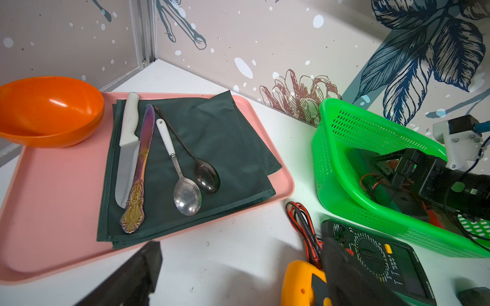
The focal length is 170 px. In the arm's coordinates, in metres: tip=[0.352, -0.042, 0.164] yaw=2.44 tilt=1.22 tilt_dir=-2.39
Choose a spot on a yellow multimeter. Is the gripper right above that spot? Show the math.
Yellow multimeter: pixel (299, 283)
Where the gripper would land: (202, 283)
Error right in the picture ≈ 0.103 m
Error up in the picture ≈ -0.002 m
Picture right, in the arm's axes = (cos(yaw), sin(yaw)) = (cos(2.44), sin(2.44)) = (-0.764, 0.645)
Picture up, in the arm's axes = (-sin(yaw), cos(yaw)) = (-0.645, -0.764)
Move = error right × picture right + error up × picture up = 0.103 × (-0.764, 0.645) + (-0.002) × (-0.645, -0.764) = (-0.077, 0.068) m
Goal = tip + move = (0.352, -0.042) + (-0.077, 0.068) = (0.275, 0.026) m
Distance to move = √((-0.077)² + 0.068²) = 0.103 m
Lined up (within 0.02 m)? 0.103 ≥ 0.02, so no
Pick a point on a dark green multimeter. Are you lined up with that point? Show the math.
Dark green multimeter: pixel (376, 254)
Where the gripper would land: (202, 283)
Error right in the picture ≈ 0.257 m
Error up in the picture ≈ 0.039 m
Picture right, in the arm's axes = (cos(yaw), sin(yaw)) = (cos(2.44), sin(2.44)) = (-0.764, 0.645)
Picture up, in the arm's axes = (-sin(yaw), cos(yaw)) = (-0.645, -0.764)
Move = error right × picture right + error up × picture up = 0.257 × (-0.764, 0.645) + 0.039 × (-0.645, -0.764) = (-0.222, 0.136) m
Goal = tip + move = (0.352, -0.042) + (-0.222, 0.136) = (0.130, 0.094) m
Distance to move = √((-0.222)² + 0.136²) = 0.260 m
Lined up (within 0.02 m)? 0.260 ≥ 0.02, so no
